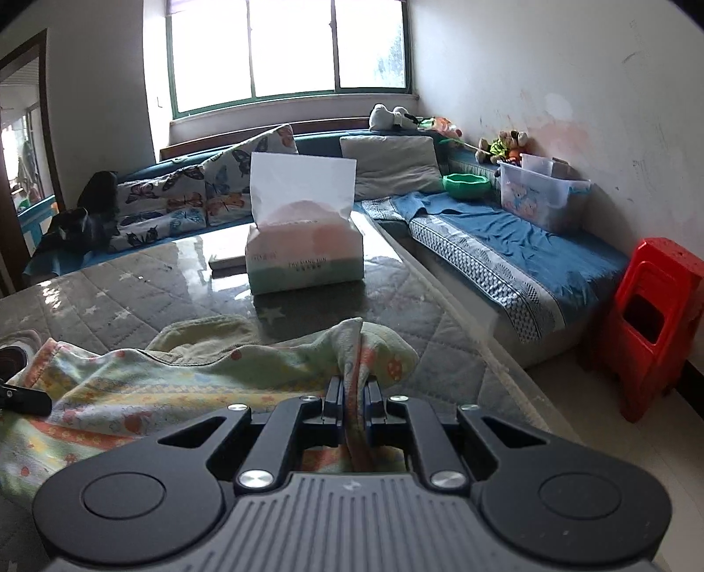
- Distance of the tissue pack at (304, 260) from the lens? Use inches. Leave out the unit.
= 12.3
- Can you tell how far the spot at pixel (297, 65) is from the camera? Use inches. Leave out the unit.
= 83.6
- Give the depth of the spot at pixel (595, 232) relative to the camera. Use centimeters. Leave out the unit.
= 117.9
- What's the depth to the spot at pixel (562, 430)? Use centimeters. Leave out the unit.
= 17.1
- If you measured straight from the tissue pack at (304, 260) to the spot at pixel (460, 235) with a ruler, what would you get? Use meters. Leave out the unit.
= 1.031
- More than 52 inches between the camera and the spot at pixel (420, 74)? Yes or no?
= yes
